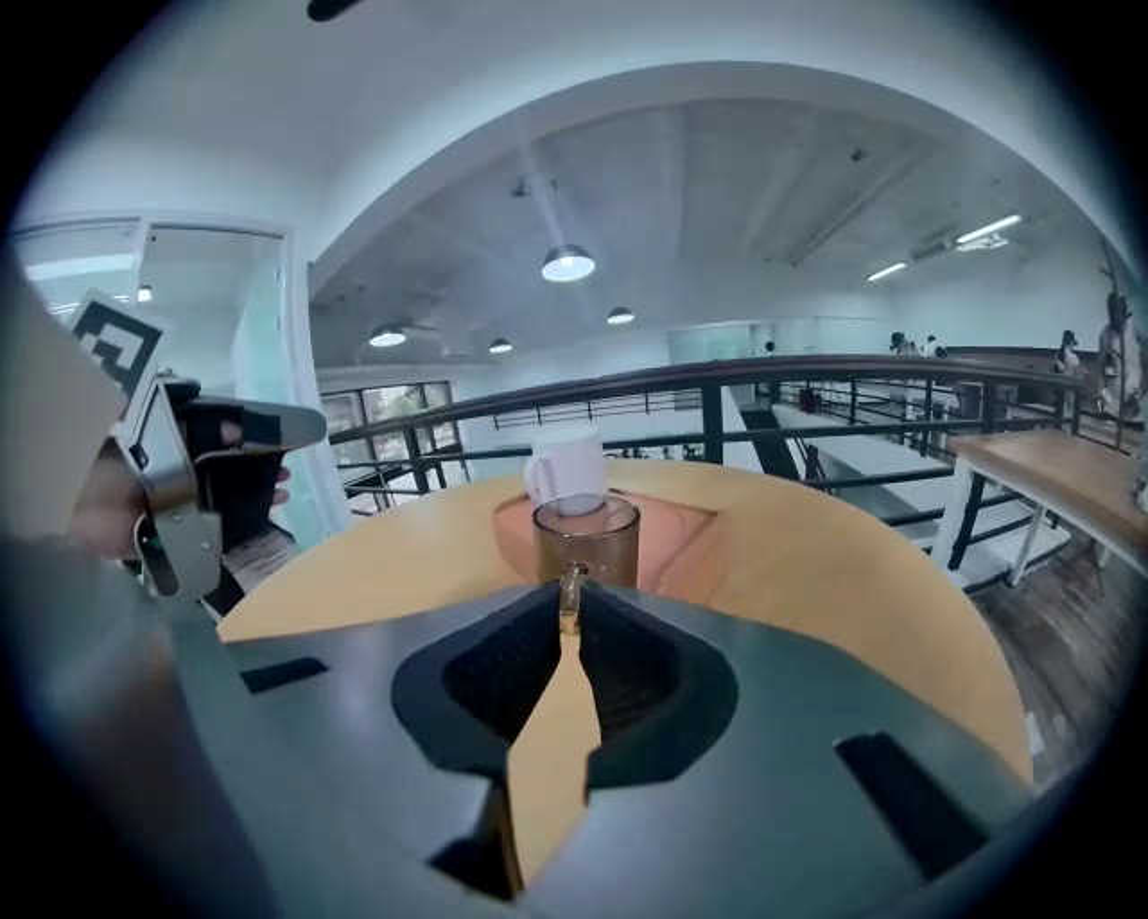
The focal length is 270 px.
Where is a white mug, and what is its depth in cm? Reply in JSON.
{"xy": [571, 472], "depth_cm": 28.4}
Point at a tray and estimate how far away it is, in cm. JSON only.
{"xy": [698, 533], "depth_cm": 21.5}
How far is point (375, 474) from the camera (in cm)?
429.5
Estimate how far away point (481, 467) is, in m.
6.827
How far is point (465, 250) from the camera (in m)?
3.183
